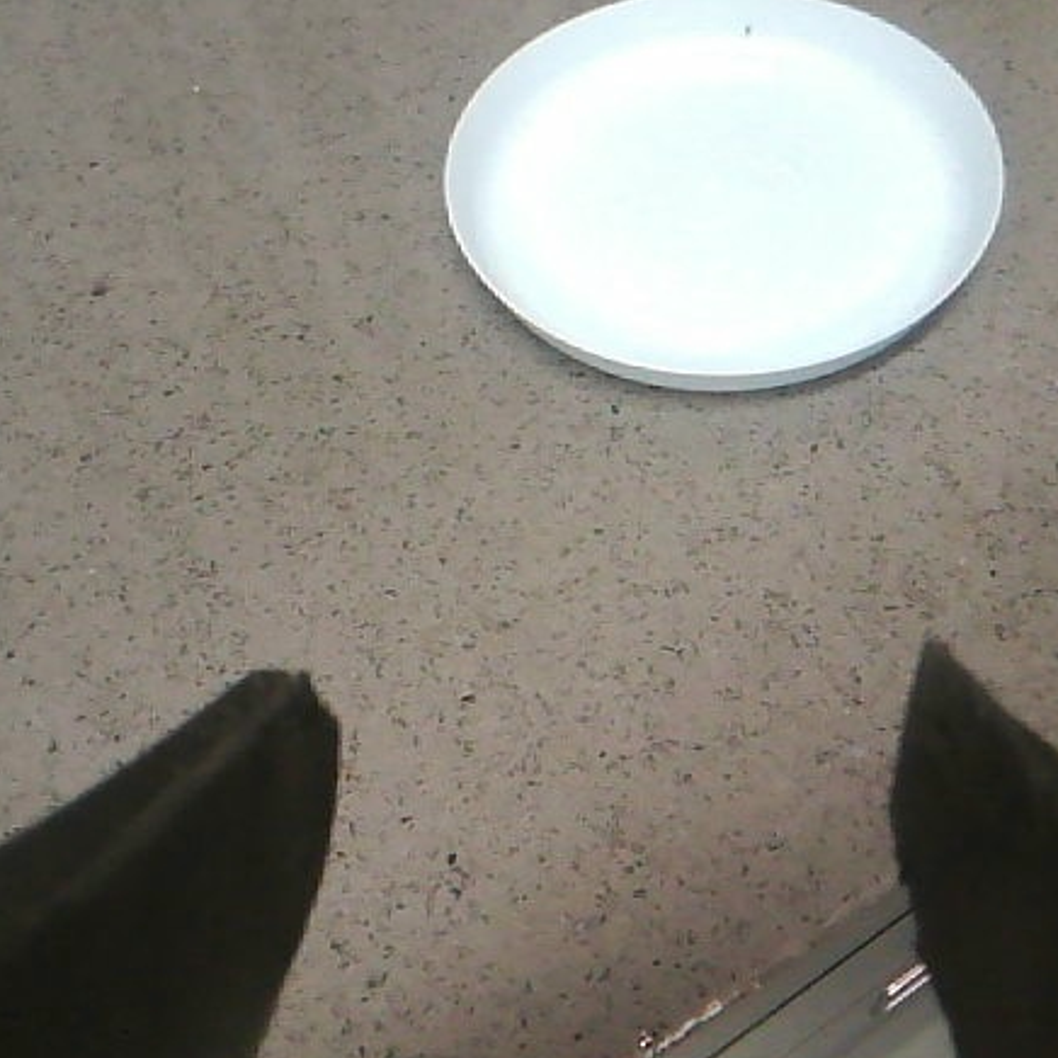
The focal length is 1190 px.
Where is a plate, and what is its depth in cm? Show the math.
Position in the image: (719, 188)
Opposite edges: (445, 189), (1003, 189)
Apparent size = 1003 − 445 = 558 px
Real size ≈ 18.1 cm
Distance from the camera = focal length × real size / apparent size = 1190 × 18.1 / 558 = 38.6 cm
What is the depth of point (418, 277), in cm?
39.8
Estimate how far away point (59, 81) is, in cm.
46.5
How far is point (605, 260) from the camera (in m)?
0.391
